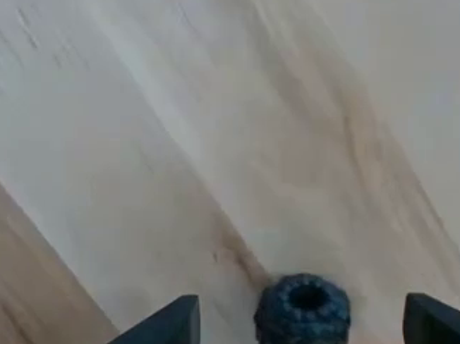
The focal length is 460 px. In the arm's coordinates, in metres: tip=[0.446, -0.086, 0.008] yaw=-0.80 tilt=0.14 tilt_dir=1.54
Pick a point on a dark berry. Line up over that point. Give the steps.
Dark berry: at (301, 326)
Where the gripper would land: (306, 315)
Offset right in the image ≈ -0.001 m
Offset up in the image ≈ -0.001 m
Image right, in the arm's axes = (cos(yaw), sin(yaw)) = (cos(-0.80), sin(-0.80)) = (0.697, -0.717)
Image up, in the arm's axes = (-sin(yaw), cos(yaw)) = (0.717, 0.697)
Move = offset right * image right + offset up * image up = -0.001 * (0.697, -0.717) + (-0.001) * (0.717, 0.697) = (-0.001, 0.000) m
Goal = tip + move = (0.446, -0.086) + (-0.001, 0.000) = (0.445, -0.086) m
Distance to move = sqrt((-0.001)^2 + 0.000^2) = 0.001 m
Lined up before the move (within 0.02 m)? 0.001 < 0.02, so yes
